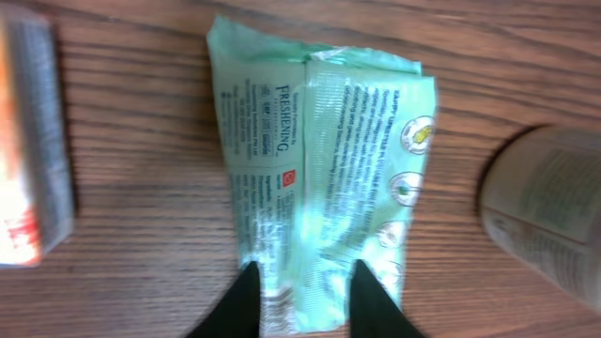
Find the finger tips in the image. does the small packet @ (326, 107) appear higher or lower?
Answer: Higher
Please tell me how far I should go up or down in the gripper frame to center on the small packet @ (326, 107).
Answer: 2 in up
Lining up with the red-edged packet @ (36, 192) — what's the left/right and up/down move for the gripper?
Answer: 3 in to the left / 1 in up
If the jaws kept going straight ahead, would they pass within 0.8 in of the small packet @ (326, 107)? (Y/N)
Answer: N
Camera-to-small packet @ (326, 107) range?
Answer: Roughly 4 in
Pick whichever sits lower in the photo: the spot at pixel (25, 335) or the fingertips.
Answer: The spot at pixel (25, 335)
